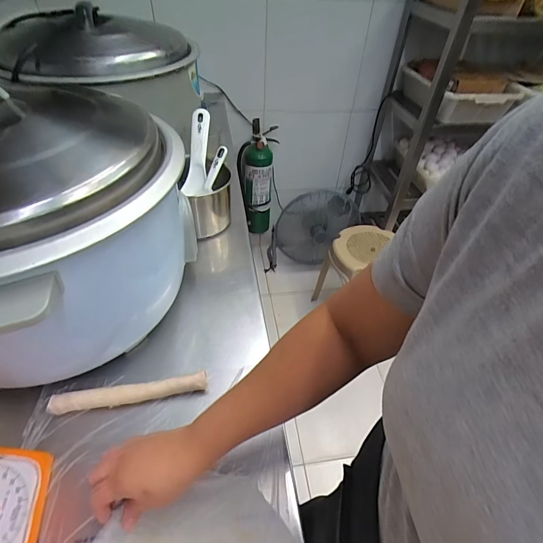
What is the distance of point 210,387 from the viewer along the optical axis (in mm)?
515

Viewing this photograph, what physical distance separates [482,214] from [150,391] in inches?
18.00

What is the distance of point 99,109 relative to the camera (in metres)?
0.492

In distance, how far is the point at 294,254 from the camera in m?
2.000

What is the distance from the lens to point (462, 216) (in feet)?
0.692

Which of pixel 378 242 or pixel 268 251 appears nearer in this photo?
pixel 378 242

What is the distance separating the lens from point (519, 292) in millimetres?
176

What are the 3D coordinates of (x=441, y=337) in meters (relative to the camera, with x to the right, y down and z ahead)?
(0.102, 0.040, 0.208)

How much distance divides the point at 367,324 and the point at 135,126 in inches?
16.70

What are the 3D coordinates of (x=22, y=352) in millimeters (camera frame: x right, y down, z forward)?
(-311, 101, 432)

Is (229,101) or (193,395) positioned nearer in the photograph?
(193,395)

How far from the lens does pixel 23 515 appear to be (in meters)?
0.371

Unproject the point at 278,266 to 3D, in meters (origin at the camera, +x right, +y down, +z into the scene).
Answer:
(0.041, -0.028, 1.944)

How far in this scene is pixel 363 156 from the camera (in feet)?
5.456

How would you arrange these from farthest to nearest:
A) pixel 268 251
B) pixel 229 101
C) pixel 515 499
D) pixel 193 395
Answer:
1. pixel 268 251
2. pixel 229 101
3. pixel 193 395
4. pixel 515 499

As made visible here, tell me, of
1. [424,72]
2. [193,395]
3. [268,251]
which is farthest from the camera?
[268,251]

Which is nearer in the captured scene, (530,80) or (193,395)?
(193,395)

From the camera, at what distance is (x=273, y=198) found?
1.686 meters

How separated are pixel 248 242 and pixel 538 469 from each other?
0.668 meters

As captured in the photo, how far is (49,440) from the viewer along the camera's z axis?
449 millimetres

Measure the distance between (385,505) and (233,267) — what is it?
1.701 ft

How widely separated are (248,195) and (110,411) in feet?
4.180
